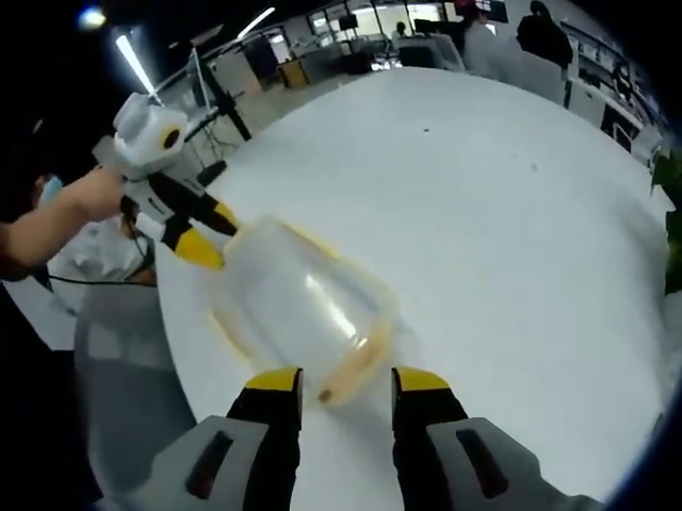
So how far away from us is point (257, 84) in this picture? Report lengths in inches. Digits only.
162.0

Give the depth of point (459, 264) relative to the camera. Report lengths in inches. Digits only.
8.5

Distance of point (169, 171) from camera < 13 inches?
yep

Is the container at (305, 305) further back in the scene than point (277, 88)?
nope

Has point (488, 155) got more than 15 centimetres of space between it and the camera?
yep

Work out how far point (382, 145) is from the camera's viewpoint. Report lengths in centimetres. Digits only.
36.1

